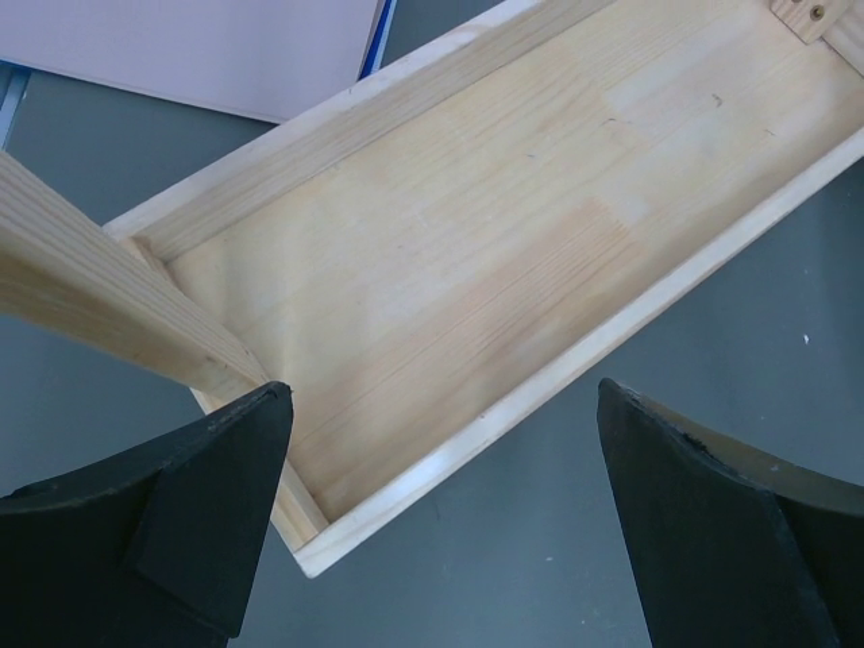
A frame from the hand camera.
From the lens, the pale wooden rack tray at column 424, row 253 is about 36.8 centimeters away.
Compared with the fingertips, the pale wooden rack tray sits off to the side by 1.3 centimeters to the left.
